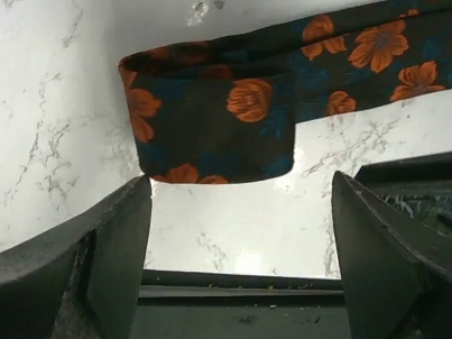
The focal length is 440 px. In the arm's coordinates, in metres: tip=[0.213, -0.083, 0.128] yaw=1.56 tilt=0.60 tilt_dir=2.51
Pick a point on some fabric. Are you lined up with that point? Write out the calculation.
Fabric: at (215, 107)
Where the gripper would land if it went straight down: (187, 112)
Gap right in the image ≈ 0.013 m
Gap up in the image ≈ 0.002 m
Image right, in the arm's axes = (cos(yaw), sin(yaw)) = (cos(1.56), sin(1.56)) = (0.011, 1.000)
Image up, in the arm's axes = (-sin(yaw), cos(yaw)) = (-1.000, 0.011)
Move = gap right * image right + gap up * image up = 0.013 * (0.011, 1.000) + 0.002 * (-1.000, 0.011) = (-0.002, 0.013) m
Goal = tip + move = (0.213, -0.083) + (-0.002, 0.013) = (0.211, -0.070) m
Distance to move = sqrt((-0.002)^2 + 0.013^2) = 0.013 m
Lined up (within 0.02 m)? 0.013 < 0.02, so yes
